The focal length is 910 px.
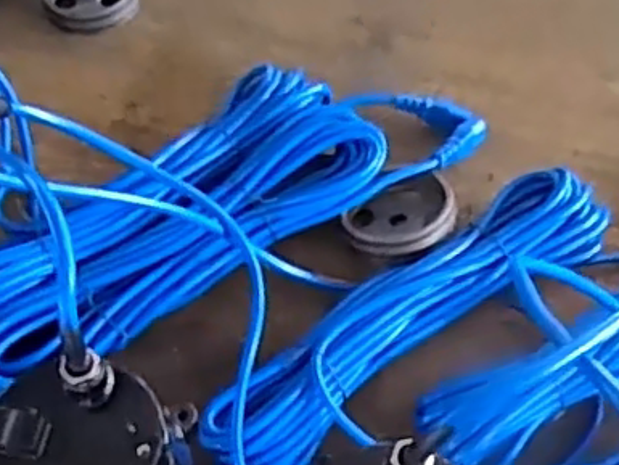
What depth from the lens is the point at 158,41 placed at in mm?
871

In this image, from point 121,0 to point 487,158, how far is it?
375 millimetres

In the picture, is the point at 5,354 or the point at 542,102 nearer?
the point at 5,354

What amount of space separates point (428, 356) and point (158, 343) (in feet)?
0.697

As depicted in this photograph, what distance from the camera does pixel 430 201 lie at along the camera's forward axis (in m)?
0.736

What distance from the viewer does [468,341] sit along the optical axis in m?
0.685

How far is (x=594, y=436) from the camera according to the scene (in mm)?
648

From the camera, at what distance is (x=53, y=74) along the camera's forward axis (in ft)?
2.732

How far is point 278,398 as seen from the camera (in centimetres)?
61.2

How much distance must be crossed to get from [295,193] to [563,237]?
0.208 metres

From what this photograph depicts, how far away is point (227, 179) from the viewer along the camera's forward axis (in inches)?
27.58

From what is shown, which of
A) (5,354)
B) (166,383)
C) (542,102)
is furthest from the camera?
(542,102)

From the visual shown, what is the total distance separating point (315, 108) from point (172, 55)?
17.9cm

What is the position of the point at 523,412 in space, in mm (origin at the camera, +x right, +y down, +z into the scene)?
(143, 120, 599)

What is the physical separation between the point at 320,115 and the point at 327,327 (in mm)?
198

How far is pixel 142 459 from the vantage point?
38.9cm

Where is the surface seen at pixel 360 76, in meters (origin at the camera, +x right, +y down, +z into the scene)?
(0.047, -0.142, 0.841)

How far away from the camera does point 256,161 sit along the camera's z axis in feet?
2.344

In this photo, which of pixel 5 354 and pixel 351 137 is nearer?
pixel 5 354

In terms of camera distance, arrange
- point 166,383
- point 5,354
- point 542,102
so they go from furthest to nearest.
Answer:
point 542,102 → point 166,383 → point 5,354

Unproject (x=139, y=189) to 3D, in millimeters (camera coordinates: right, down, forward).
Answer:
(-121, -30, 653)

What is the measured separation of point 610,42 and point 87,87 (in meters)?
0.484
